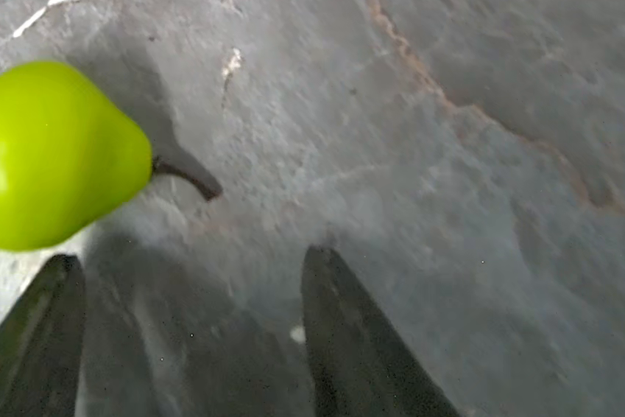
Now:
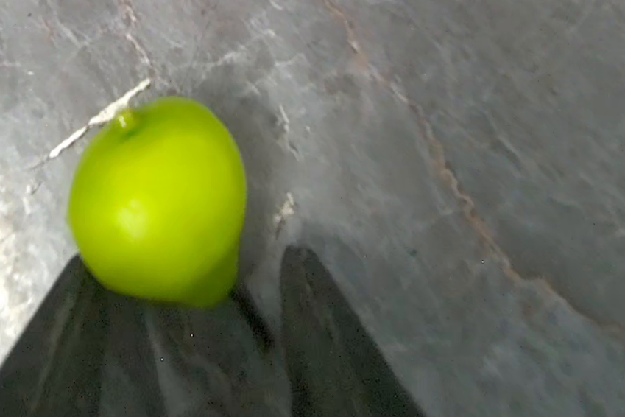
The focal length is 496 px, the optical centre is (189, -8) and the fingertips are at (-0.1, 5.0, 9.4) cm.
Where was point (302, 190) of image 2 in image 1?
[247, 45]
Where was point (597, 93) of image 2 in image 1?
out of view
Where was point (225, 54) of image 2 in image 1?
out of view
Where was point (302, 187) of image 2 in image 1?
[247, 43]
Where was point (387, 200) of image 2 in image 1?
[327, 47]
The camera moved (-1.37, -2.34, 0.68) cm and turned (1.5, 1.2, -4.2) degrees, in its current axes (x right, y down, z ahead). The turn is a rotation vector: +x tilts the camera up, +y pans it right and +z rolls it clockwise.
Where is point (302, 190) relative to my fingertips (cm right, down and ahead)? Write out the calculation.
Match in image 1: (247, 45)
Lens distortion: small
Without the rotation = (247, 45) rotated by (-1.5, -1.2, 4.2) degrees = (232, 62)
Parallax in y = 62 - 190 = -128 px
Pixels from centre = 62 - (-8) = 70 px
Depth = (focal length * move down - pixels from centre * move ahead) / parallax = (496 * (-2.34) - 70 * 0.68) / (-128) = (-1160.64 - 47.6) / (-128) = -1208.24 / (-128) = 9.4 cm
Right of the camera ≈ 2.1 cm
Down from the camera ≈ 3.5 cm
From the fingertips = (right, down, depth) - fingertips = (2.1, 3.5, 9.4) - (-0.1, 5.0, 9.4) = (2.2, -1.5, 0.0) cm
Would closing now pinch that exact spot? maybe
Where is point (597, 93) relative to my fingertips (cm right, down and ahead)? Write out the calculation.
Match in image 1: out of view, so can't triangulate
Estimated depth ≈ 10.3 cm
Right of the camera = (x - centre x) * depth / focal length = (597 - 189) * 10.3 / 496 = 8.5 cm
Down from the camera = (y - centre y) * depth / focal length = (93 - (-8)) * 10.3 / 496 = 2.1 cm
From the fingertips = (right, down, depth) - fingertips = (8.5, 2.1, 10.3) - (-0.1, 5.0, 9.4) = (8.6, -2.9, 0.9) cm
Would closing now pinch that exact spot? no
